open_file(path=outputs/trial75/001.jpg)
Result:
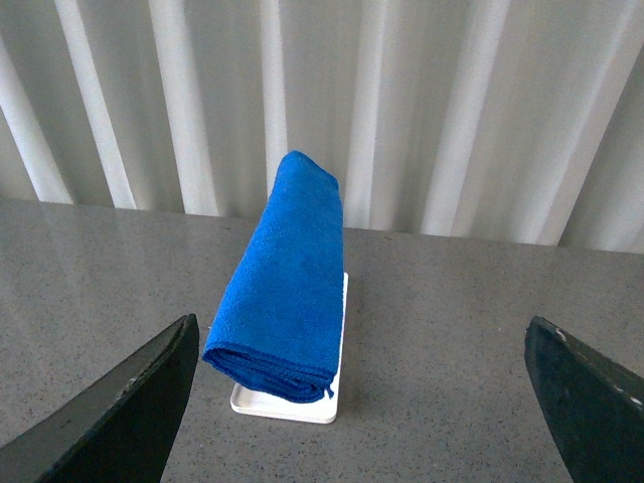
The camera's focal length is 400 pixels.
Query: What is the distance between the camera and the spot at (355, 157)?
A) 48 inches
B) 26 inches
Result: B
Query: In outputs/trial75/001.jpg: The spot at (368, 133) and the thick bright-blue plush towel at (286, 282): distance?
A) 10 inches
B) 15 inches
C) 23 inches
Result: B
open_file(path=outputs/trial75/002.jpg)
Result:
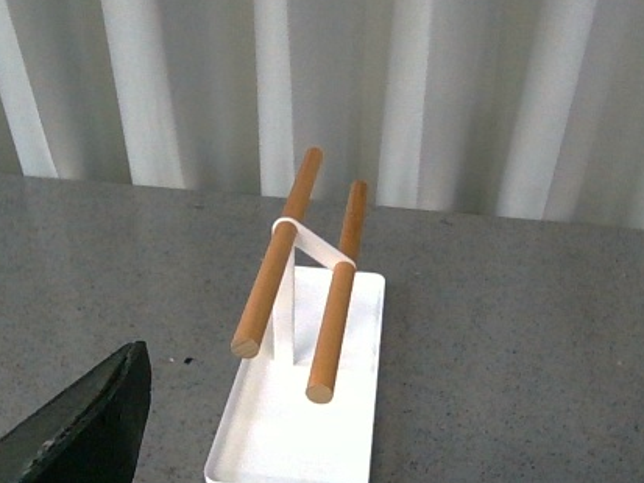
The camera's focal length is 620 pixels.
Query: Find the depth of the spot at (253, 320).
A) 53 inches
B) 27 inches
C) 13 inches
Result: C
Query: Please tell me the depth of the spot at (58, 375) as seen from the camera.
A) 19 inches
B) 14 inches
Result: A
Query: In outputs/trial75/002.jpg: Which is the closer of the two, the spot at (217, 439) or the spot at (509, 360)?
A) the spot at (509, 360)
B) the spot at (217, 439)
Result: B
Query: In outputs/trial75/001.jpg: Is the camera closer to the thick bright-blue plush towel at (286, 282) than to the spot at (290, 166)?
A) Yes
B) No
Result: A
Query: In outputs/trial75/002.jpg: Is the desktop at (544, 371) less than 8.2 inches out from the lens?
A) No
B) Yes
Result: A
